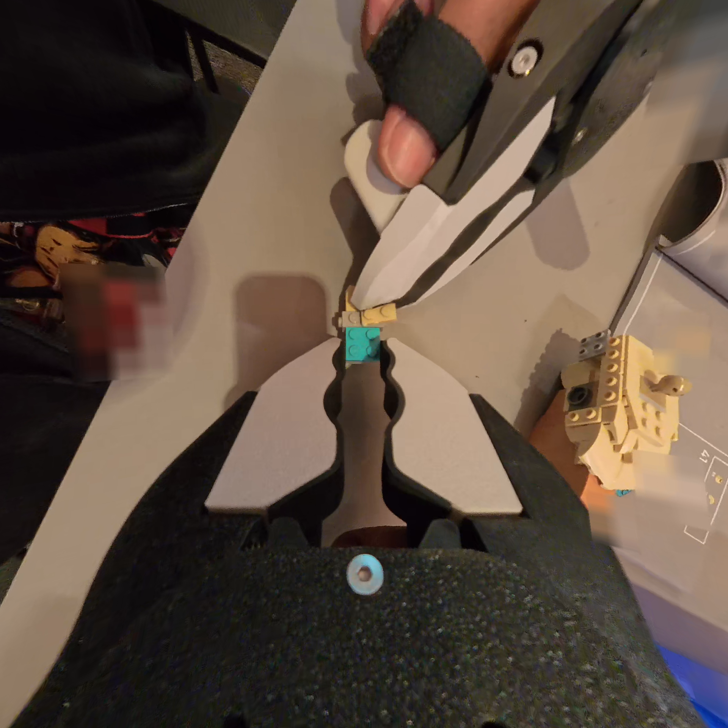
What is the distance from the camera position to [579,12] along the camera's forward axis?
7.5cm

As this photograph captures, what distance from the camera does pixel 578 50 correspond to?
80 mm

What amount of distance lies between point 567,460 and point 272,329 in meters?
0.17

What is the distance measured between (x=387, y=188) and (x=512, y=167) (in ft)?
0.14

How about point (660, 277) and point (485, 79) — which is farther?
point (660, 277)

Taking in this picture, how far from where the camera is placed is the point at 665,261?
0.668ft

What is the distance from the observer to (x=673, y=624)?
7.69 inches

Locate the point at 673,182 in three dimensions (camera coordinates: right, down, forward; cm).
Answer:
(21.8, -12.7, 21.4)

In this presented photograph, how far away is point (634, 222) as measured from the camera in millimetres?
208

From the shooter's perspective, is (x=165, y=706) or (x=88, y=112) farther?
(x=88, y=112)

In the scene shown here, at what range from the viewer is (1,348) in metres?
0.14

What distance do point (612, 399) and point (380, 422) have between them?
0.11 metres

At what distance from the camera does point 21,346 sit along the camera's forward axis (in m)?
0.15

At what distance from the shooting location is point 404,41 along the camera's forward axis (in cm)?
10.4

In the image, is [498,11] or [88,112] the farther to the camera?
[88,112]

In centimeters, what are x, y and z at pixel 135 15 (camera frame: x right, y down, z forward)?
(-12.7, -19.3, 17.0)

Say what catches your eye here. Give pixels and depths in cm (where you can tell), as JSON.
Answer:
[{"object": "grey table", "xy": [276, 189], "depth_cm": 16.9}, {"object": "larger tan lego model", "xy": [618, 410], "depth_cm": 13.6}, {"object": "open instruction booklet", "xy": [678, 299]}, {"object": "teal plate", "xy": [360, 348], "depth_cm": 14.0}, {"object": "blue bin", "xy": [685, 669]}]

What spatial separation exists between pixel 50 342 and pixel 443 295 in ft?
0.70
